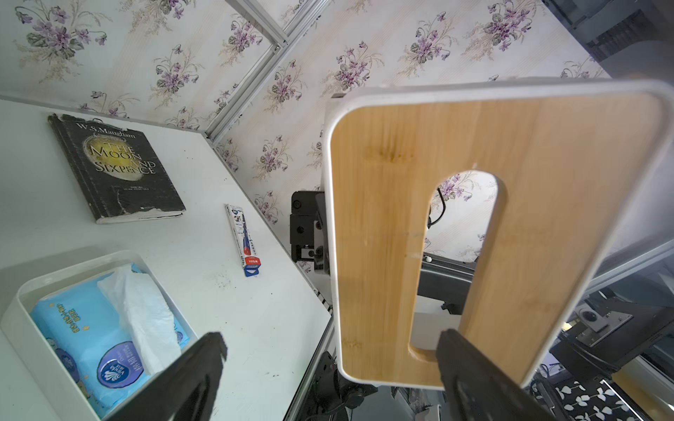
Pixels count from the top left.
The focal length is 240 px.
Horizontally, the tissue box at <52, 378> is offset from the gripper to the left.
In the tool frame, the up-or-down offset from the tool line to the tissue box at <52, 378> is 17.2 centimeters down.
In the gripper's forward direction, the gap from the tips to the tissue box at <52, 378> measures 8.2 centimeters.
